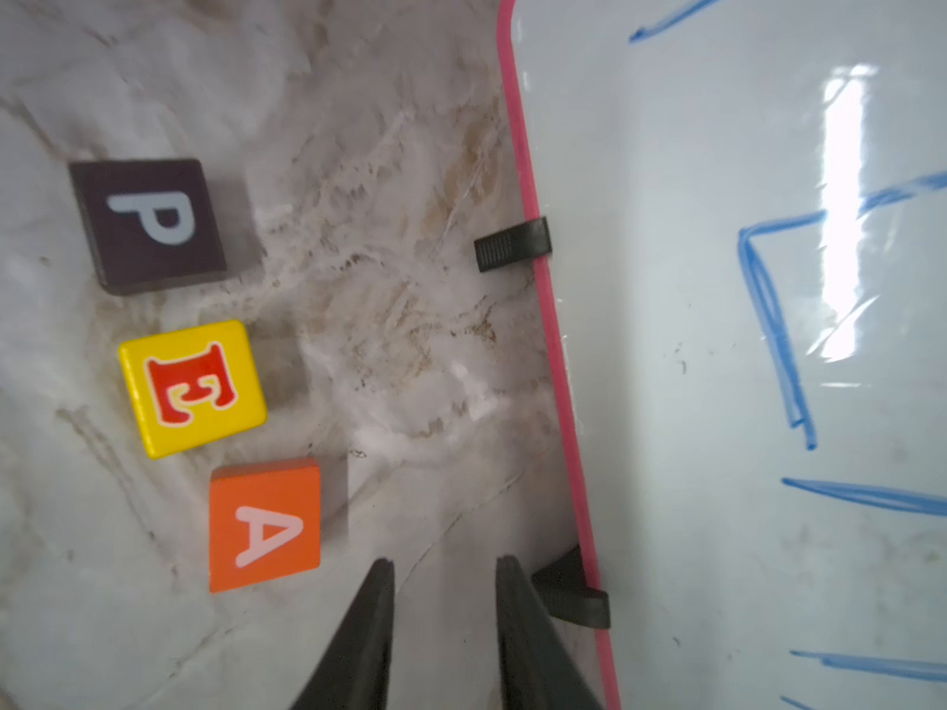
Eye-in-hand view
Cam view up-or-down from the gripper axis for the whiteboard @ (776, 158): Up
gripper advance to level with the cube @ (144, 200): 4.9 cm
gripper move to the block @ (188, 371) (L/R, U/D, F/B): Left 6.9 cm / up 3.6 cm / forward 3.0 cm
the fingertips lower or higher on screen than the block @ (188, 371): Lower
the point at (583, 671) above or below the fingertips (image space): Below
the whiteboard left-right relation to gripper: Right
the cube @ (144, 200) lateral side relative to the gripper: Left
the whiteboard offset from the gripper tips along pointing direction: 7.2 cm
